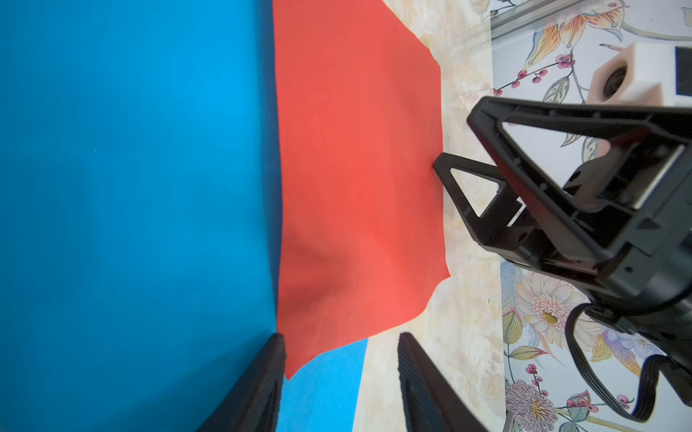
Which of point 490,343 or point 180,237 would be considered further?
point 490,343

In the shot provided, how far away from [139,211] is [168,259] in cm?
1.5

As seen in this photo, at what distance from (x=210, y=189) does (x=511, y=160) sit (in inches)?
4.87

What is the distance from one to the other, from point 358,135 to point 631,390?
24.20 inches

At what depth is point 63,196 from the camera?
0.06 meters

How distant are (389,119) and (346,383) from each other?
5.74 inches

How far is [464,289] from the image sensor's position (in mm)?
280

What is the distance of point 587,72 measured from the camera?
16.30 inches

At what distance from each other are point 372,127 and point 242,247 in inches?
3.76

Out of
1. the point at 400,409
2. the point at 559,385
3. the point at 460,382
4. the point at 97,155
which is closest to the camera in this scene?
the point at 97,155

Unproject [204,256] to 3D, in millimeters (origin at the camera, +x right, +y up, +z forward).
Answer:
(-45, -14, 79)

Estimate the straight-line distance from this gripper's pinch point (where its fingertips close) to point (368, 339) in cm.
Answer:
5.4

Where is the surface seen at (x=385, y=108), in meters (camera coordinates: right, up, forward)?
(0.027, 0.061, 0.153)

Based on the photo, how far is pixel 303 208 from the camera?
0.10 m

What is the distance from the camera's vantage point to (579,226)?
9.6cm

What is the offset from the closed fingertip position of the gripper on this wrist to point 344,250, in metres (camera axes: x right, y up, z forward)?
(0.000, 0.032, 0.026)

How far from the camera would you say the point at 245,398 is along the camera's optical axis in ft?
0.21

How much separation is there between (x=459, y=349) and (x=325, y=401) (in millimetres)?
205

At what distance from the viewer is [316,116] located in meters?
0.11

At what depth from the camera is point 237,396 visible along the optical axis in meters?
0.06

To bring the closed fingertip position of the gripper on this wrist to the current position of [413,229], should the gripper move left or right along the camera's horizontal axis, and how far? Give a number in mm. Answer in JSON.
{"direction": "right", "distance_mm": 52}

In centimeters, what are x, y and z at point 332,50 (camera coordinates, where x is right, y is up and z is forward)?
(-0.5, 7.4, 11.9)

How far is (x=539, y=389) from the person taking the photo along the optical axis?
0.47 m

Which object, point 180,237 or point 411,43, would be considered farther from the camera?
point 411,43

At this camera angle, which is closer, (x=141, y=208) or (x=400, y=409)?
(x=141, y=208)

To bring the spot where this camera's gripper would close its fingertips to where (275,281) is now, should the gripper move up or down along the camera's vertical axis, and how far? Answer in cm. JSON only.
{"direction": "up", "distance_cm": 2.4}

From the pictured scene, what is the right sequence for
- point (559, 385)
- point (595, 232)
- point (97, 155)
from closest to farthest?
point (97, 155), point (595, 232), point (559, 385)
